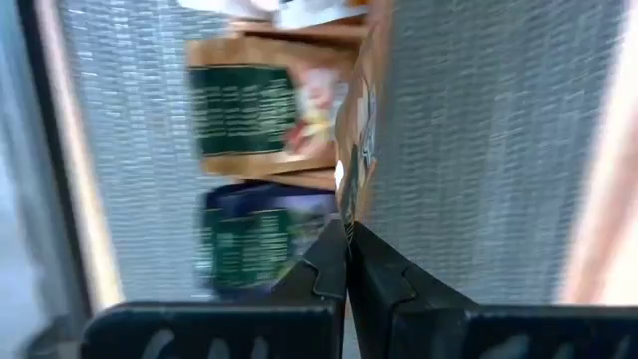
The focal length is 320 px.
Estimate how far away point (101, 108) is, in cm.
24.0
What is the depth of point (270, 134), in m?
0.159
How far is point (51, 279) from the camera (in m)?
0.288
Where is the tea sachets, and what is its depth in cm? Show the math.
Location: (249, 119)
Opposite edges: (272, 40), (272, 173)
Apparent size = 173 − 40 = 133 px
Actual size ≈ 6.3 cm
Depth = focal length × actual size ÷ apparent size = 320 × 6.3 ÷ 133 = 15.2 cm
